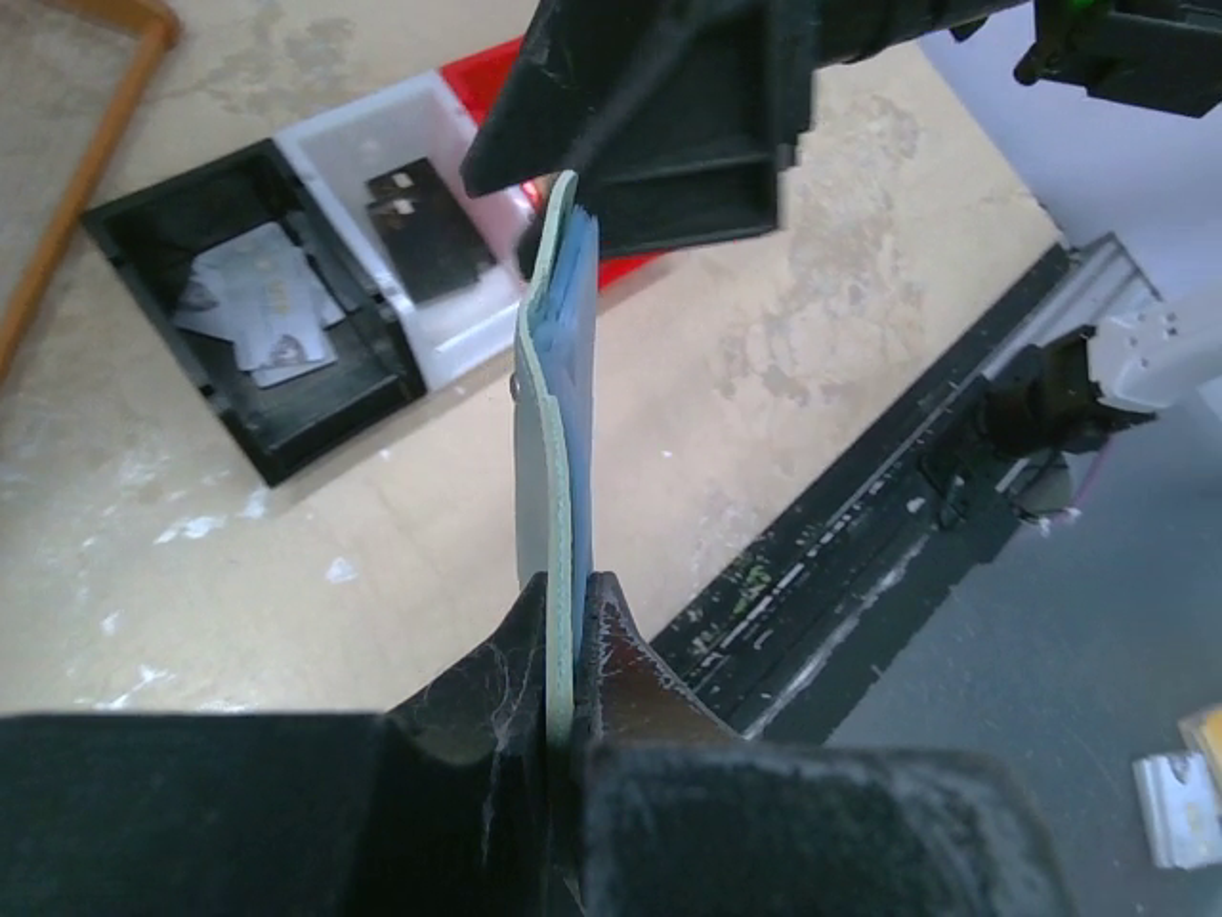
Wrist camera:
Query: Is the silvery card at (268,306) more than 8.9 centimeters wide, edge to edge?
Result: no
